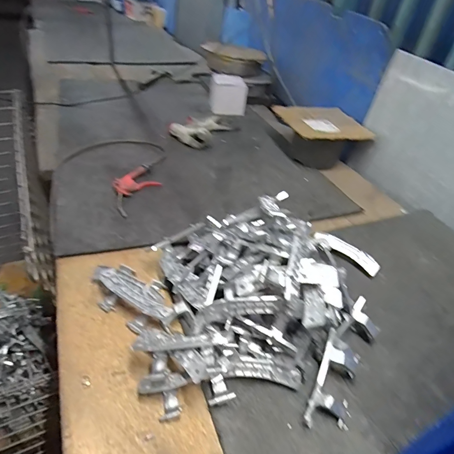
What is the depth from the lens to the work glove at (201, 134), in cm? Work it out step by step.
Edge pixels: (177, 139), (230, 124)
Real size parallel to the image plane ≈ 20.1 cm
Apparent size = √((230 - 177)² + (139 - 124)²) = 55 px
Focal length ≈ 330 px
Distance from the camera = focal length × real size / apparent size = 330 × 20.1 / 55 = 120.6 cm
